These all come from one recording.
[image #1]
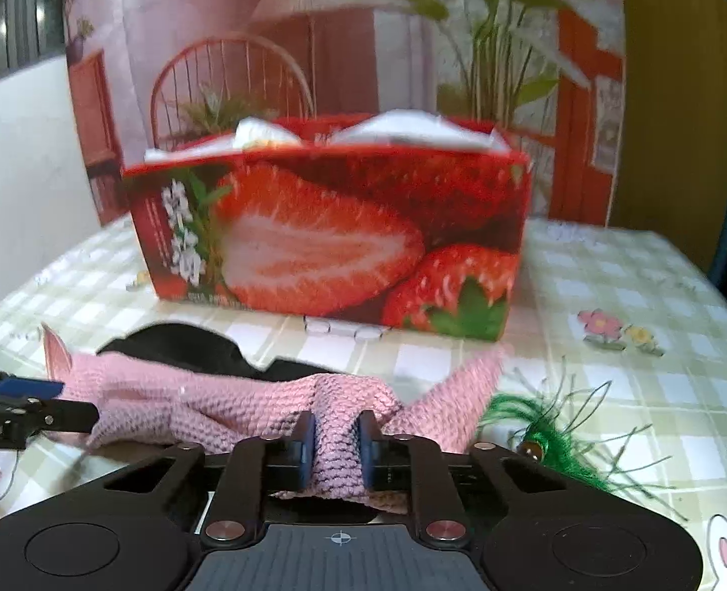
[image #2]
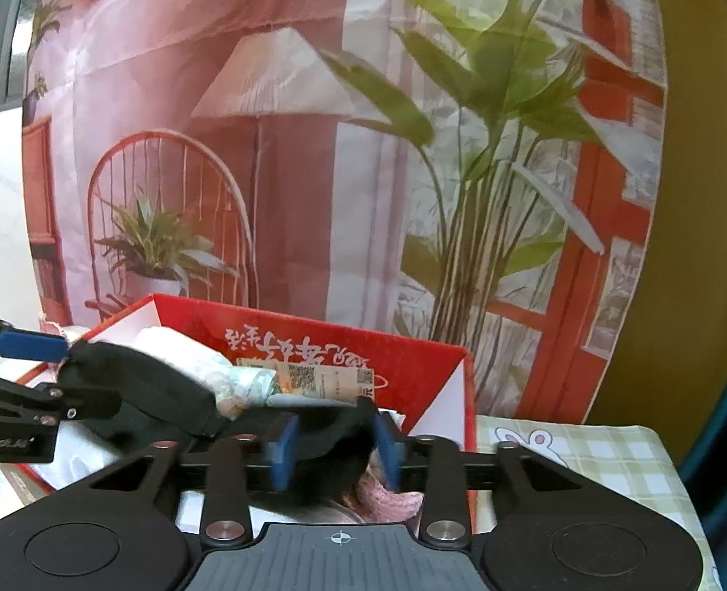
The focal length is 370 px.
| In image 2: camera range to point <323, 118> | 41 cm |
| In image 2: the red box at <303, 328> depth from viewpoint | 31 cm |
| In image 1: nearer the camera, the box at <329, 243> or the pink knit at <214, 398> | The pink knit |
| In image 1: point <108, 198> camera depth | 83 cm |
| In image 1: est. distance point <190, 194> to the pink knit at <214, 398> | 17 cm |
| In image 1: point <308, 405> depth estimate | 15 cm |
